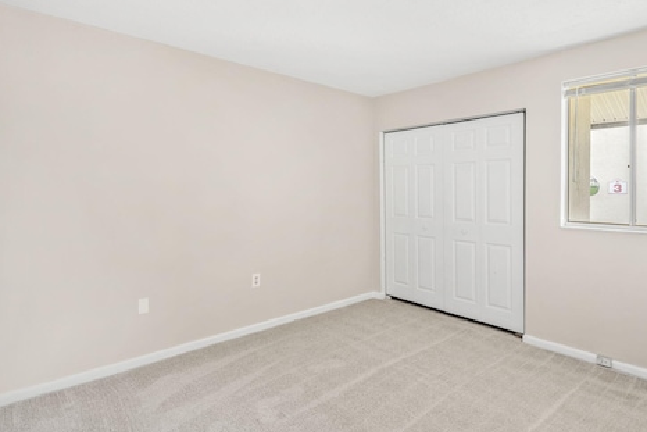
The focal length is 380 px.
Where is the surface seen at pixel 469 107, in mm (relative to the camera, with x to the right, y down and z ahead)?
(1423, -1051, 3587)

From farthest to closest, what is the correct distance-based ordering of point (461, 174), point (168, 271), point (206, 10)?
point (461, 174) → point (168, 271) → point (206, 10)

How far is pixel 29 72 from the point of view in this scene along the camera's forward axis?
245cm

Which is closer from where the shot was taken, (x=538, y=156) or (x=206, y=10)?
(x=206, y=10)

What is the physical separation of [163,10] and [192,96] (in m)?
0.79

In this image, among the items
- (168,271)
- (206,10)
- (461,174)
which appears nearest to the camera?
(206,10)

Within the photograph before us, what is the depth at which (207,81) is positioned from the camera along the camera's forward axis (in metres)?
3.18

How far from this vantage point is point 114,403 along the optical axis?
8.00 feet

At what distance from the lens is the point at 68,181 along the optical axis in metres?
2.61

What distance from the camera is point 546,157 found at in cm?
308

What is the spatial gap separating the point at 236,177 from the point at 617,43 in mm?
3142

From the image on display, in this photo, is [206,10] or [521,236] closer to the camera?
[206,10]

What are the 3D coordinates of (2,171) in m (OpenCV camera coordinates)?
(-1.95, -0.27, 2.39)

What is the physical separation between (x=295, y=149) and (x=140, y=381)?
234 centimetres

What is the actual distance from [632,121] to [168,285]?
3741 millimetres

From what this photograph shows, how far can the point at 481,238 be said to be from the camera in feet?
12.0

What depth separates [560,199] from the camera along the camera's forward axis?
3.02 m

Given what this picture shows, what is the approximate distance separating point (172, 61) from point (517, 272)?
342cm

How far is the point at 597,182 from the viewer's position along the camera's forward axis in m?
2.92

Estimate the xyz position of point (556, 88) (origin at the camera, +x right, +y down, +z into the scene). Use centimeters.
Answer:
(189, -104, 298)

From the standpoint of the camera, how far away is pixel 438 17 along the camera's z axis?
94.6 inches

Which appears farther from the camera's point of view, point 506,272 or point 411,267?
point 411,267

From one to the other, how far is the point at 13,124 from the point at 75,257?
3.00 ft
